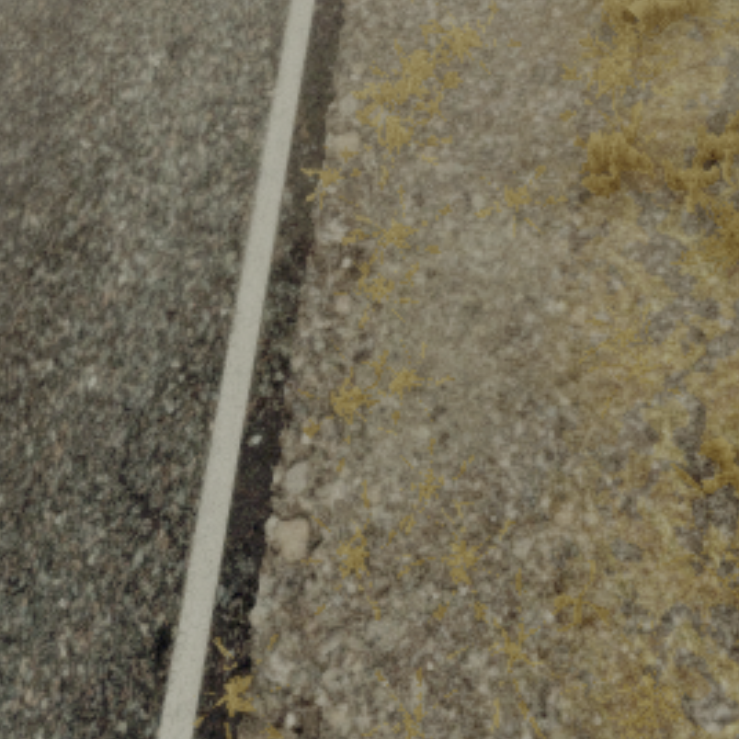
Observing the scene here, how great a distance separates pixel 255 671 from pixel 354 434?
1.20 m

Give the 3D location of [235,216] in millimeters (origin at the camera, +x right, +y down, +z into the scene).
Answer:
(-809, -973, 5416)

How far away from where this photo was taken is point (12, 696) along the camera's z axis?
5.05 metres

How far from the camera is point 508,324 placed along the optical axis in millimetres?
4775

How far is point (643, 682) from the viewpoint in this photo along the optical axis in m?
4.15

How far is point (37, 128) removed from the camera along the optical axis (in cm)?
614

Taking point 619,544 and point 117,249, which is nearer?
point 619,544

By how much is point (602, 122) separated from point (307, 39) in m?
2.09

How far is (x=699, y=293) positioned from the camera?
14.5 feet

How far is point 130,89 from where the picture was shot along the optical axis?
19.6 ft

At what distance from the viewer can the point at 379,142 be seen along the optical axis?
17.3 ft

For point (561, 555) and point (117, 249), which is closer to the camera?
point (561, 555)

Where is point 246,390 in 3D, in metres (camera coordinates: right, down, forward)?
(-0.66, 0.06, 5.09)

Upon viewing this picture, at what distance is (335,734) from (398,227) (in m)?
2.54

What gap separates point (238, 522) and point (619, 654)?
78.5 inches

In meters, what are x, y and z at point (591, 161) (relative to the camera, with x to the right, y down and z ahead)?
(1.24, -1.16, 4.68)

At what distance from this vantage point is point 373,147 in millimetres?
5386

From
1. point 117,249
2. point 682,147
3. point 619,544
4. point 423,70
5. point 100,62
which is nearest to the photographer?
point 619,544

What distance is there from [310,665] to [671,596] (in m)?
1.77

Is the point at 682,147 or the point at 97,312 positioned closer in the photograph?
the point at 682,147

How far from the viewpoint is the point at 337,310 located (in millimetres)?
5153

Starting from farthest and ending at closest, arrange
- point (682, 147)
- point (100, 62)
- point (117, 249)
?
point (100, 62)
point (117, 249)
point (682, 147)

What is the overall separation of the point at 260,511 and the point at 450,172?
216 cm
